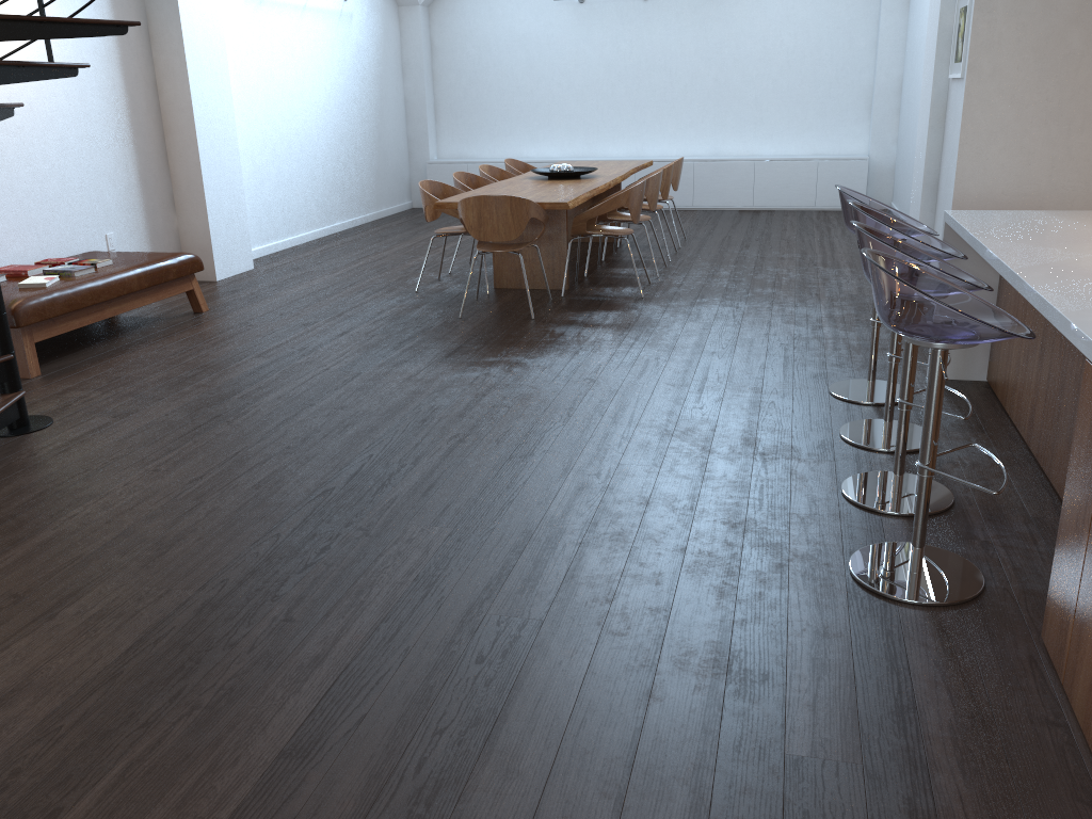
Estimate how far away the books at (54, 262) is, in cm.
635.8
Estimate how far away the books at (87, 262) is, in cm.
626.6
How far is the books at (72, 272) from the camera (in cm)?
600.8
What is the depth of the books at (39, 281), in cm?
570.5
